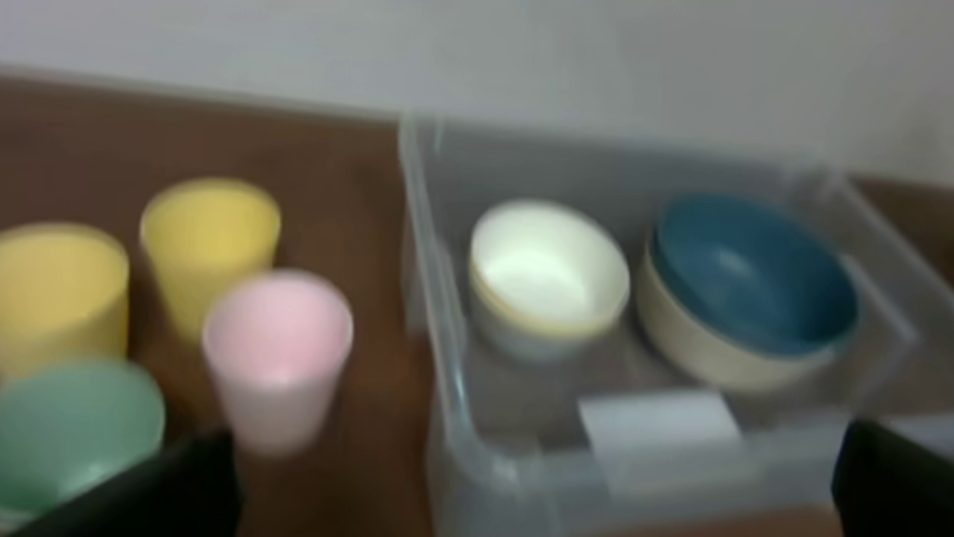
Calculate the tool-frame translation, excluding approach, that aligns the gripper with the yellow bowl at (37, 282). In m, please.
Left by 0.276 metres, down by 0.108 metres
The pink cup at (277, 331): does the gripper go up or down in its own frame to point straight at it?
Down
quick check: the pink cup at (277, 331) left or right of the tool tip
Left
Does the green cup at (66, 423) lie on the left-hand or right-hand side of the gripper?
Left
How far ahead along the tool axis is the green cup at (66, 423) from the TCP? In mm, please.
Approx. 163 millimetres
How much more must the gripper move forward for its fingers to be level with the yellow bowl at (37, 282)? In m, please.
Approx. 0.232 metres
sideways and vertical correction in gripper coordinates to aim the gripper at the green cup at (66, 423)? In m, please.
Left by 0.226 metres, down by 0.148 metres
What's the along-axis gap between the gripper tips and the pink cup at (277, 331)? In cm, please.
Approx. 23.8 centimetres
